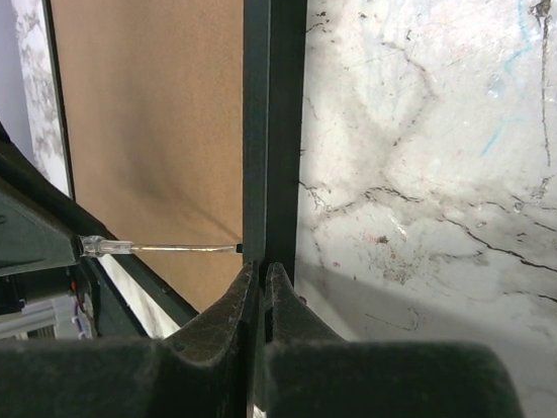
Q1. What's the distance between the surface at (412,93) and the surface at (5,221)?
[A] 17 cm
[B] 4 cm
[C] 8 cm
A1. [A] 17 cm

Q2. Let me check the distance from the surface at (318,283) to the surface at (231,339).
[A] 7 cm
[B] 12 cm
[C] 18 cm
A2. [A] 7 cm

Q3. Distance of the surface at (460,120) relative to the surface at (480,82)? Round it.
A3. 1 cm

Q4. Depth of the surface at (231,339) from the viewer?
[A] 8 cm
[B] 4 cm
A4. [A] 8 cm

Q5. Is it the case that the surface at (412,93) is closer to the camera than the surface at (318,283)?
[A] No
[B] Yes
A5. [B] Yes

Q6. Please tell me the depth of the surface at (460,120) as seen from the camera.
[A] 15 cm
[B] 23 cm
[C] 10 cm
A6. [C] 10 cm

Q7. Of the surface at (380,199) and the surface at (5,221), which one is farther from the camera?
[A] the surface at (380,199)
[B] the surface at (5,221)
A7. [B] the surface at (5,221)

